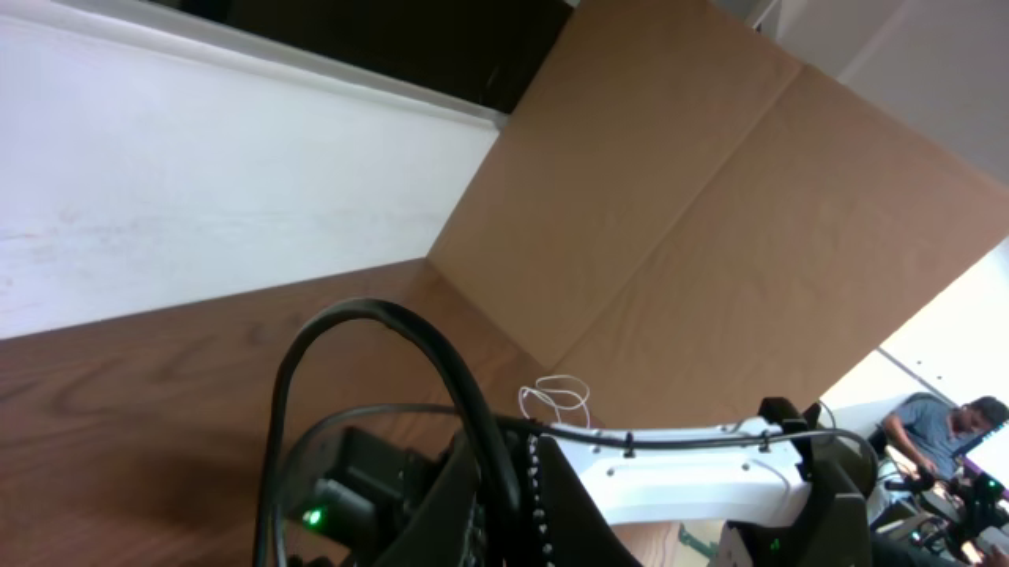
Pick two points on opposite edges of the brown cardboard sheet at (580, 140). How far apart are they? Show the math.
Actual size ≈ 39.7 cm
Opposite edges: (525, 95), (675, 218)
Size in pixels = √((675 − 525)² + (218 − 95)²) = 194 px
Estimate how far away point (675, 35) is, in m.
0.910
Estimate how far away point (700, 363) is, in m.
1.010
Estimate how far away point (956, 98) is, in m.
2.414
